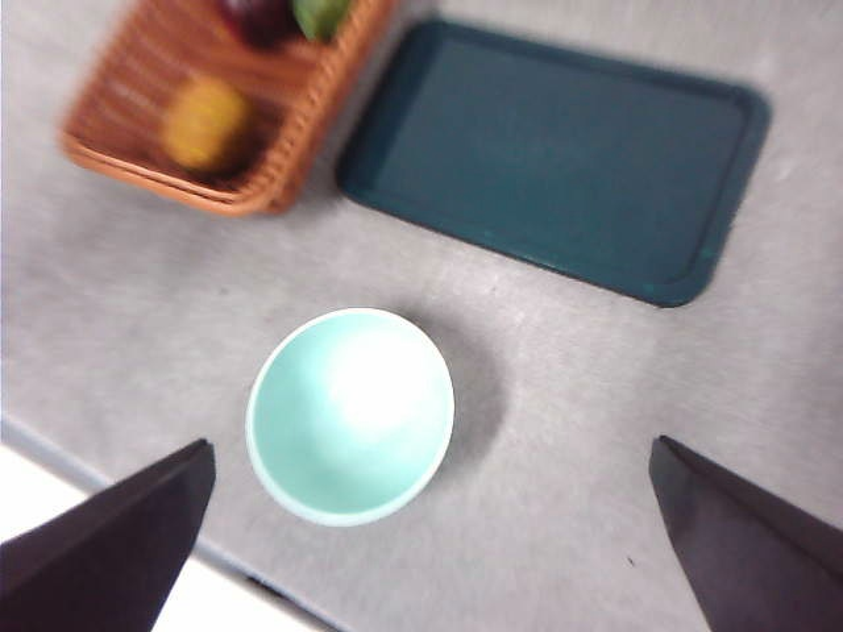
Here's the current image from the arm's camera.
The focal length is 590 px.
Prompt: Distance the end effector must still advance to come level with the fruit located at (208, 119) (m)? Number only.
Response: 0.34

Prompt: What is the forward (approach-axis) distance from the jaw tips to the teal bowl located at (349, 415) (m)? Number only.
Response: 0.23

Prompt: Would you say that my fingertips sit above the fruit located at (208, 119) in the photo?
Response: no

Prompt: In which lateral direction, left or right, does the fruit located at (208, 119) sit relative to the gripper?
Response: left

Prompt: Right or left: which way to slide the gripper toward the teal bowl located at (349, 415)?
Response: left

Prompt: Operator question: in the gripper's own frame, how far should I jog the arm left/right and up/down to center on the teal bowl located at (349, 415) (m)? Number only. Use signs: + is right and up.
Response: -0.05, -0.13

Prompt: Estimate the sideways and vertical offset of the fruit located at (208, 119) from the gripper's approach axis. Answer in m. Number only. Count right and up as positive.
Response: -0.16, 0.05

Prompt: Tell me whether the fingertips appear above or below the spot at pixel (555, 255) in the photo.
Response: below

